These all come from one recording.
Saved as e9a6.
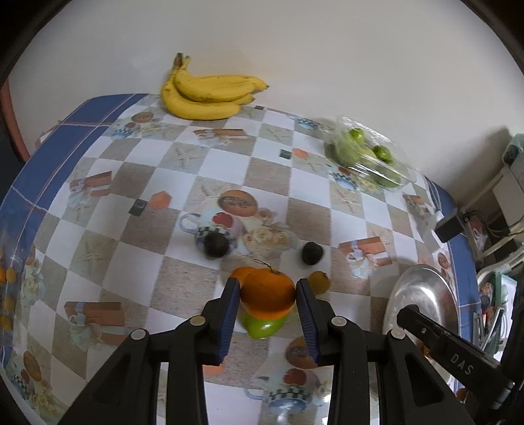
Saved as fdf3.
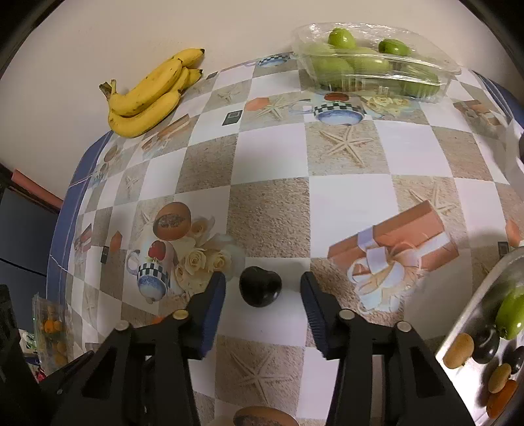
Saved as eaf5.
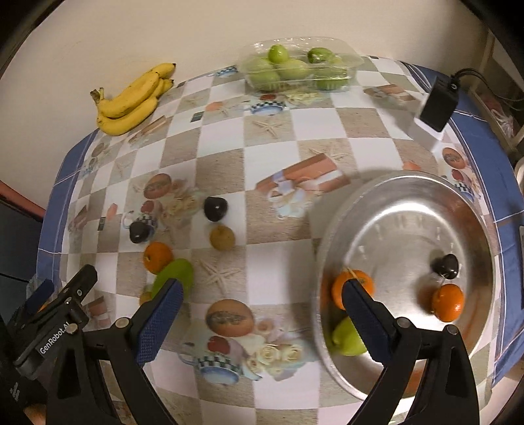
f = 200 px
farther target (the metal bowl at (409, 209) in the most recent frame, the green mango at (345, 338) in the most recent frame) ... The metal bowl.
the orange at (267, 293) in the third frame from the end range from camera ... 4.5 inches.
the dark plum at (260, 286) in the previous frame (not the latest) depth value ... 4.5 inches.
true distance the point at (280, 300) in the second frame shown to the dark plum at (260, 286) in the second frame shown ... 0.9 inches.
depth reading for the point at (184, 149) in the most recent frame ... 10.4 inches.
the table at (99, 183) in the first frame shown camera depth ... 8.7 inches.
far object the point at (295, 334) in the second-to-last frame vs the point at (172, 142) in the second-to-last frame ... The point at (172, 142) in the second-to-last frame.
